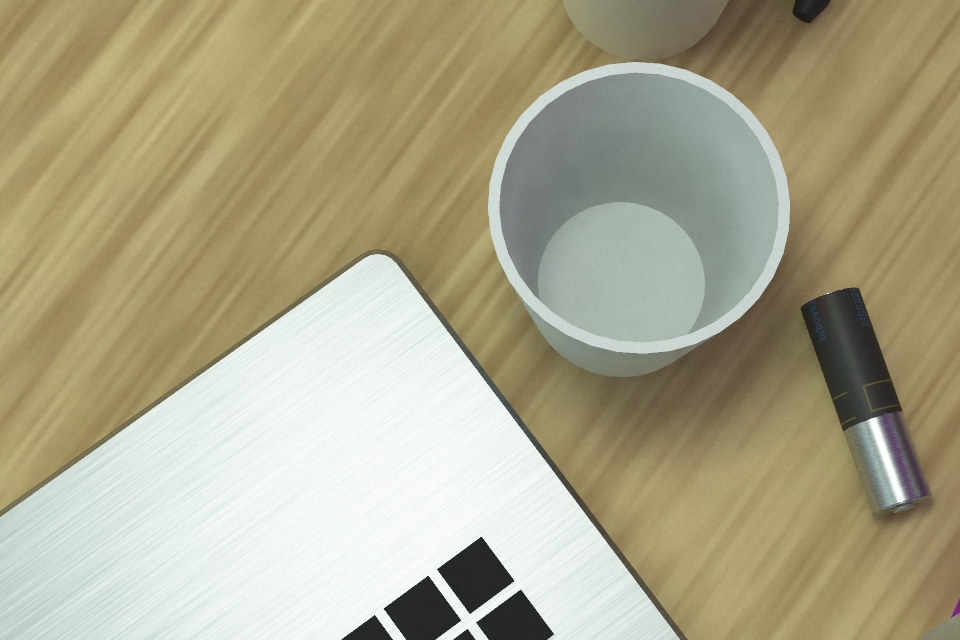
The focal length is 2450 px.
how far between the cup @ <637, 214> and the battery @ <866, 401>
[millimetres] about 89 mm
how far between the surface at <706, 244> and the surface at <788, 301>
[millimetres] about 32 mm
how far between the surface at <66, 30> and the surface at <523, 625>
[millimetres] about 232 mm
how far between the surface at <850, 535> and the surface at <539, 449>
[millimetres] about 95 mm
Tell me the distance from the viewpoint to the surface at <850, 535>. [millimetres] about 721 mm
Give me the range from the camera to the cup @ <637, 214>. [millimetres] about 738 mm
From this vantage point, how far off is the surface at <866, 495> in millimetres? about 714 mm
